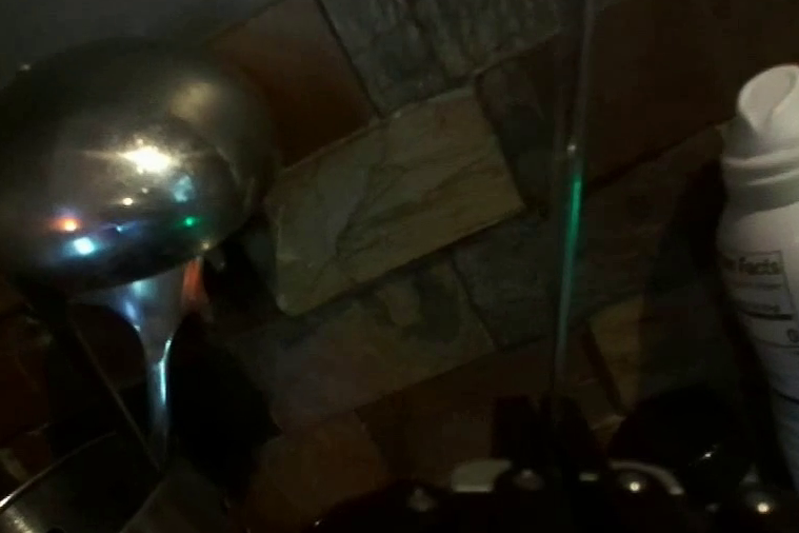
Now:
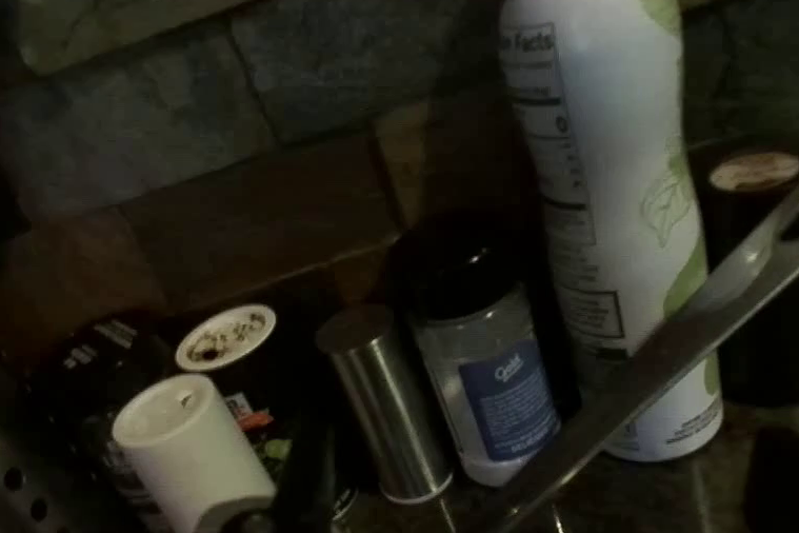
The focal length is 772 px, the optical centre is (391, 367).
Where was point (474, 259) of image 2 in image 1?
[707, 455]
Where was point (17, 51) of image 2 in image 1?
[273, 299]
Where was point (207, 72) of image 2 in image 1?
[433, 295]
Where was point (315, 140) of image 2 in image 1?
[532, 341]
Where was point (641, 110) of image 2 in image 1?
out of view
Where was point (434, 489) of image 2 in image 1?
out of view
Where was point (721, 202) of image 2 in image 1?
out of view
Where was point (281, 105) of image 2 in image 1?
[500, 315]
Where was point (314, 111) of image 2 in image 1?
[531, 317]
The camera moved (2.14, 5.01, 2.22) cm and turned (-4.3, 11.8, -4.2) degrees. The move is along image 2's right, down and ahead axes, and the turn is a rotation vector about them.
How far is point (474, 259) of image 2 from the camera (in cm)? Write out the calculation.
In image 1: (707, 455)
Lens distortion: small
Without the rotation = (707, 455) rotated by (4.3, -11.8, 4.2) degrees = (528, 409)
Parallax in y = 409 - 259 = 150 px
Pixels from centre = 409 - 367 = 42 px
Depth = (focal length * move down - pixels from centre * move ahead) / parallax = (772 * 5.01 - 42 * 2.22) / 150 = (3867.72 - 93.24) / 150 = 3774.48 / 150 = 25.2 cm
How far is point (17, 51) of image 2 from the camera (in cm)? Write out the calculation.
In image 1: (273, 299)
Lens distortion: small
Without the rotation = (273, 299) rotated by (4.3, -11.8, 4.2) degrees = (108, 219)
Parallax in y = 219 - 51 = 168 px
Pixels from centre = 219 - 367 = -148 px
Depth = (focal length * move down - pixels from centre * move ahead) / parallax = (772 * 5.01 - (-148) * 2.22) / 168 = (3867.72 - (-328.56)) / 168 = 4196.28 / 168 = 25.0 cm
